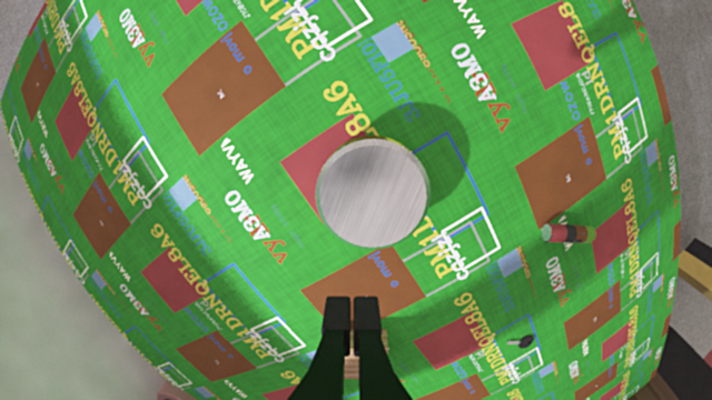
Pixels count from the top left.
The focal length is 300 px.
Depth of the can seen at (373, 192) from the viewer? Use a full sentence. The can seen at (373, 192) appears at a camera distance of 209 mm.
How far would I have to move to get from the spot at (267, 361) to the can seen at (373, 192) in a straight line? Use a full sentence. The actual distance between the spot at (267, 361) and the can seen at (373, 192) is close to 259 mm.
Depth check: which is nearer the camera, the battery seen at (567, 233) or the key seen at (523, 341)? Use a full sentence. Between the battery seen at (567, 233) and the key seen at (523, 341), the one more in the foreground is the battery.
